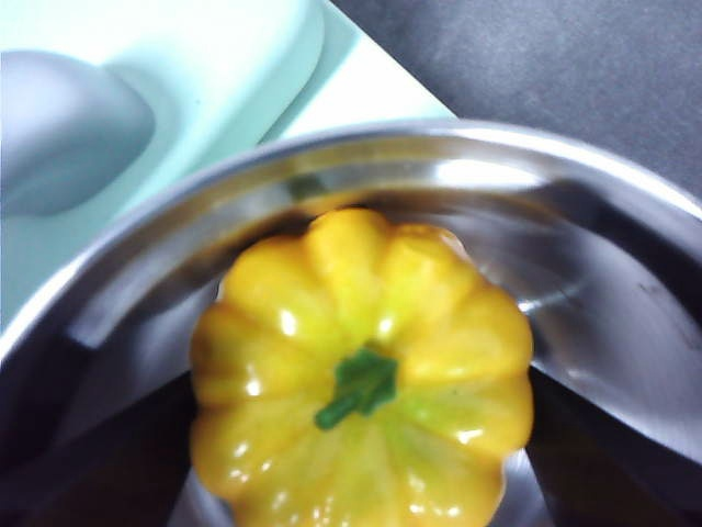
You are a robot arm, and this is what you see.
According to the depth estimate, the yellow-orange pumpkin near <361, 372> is 9 cm from the camera.
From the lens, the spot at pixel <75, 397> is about 10 cm away.
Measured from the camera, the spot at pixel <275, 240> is 10 cm away.
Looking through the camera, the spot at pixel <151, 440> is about 10 cm away.
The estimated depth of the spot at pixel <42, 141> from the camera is 9 cm.
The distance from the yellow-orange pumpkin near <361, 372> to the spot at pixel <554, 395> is 4 cm.
